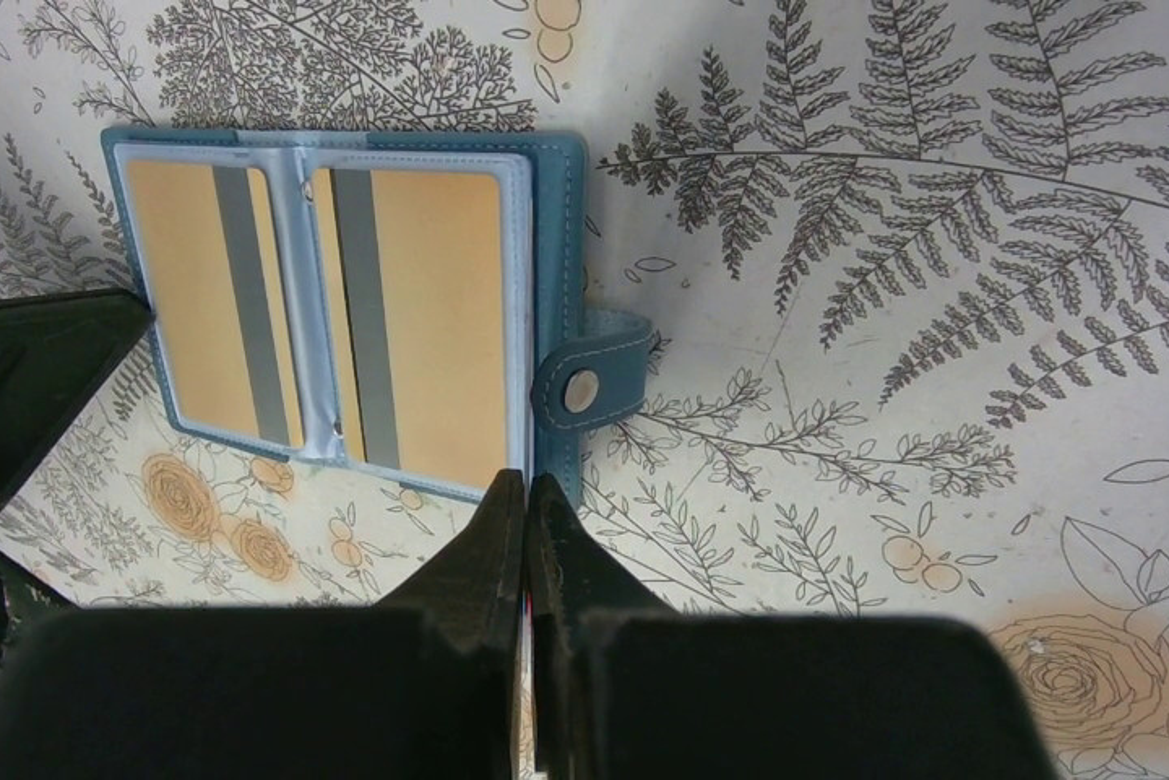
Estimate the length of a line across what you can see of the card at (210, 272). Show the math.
Real size ≈ 8.3 cm
Opposite edges: (193, 165), (236, 432)
Size in pixels = √((236 - 193)² + (432 - 165)²) = 270 px
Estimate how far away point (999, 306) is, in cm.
14.1
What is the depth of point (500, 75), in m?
0.162
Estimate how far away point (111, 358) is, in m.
0.221
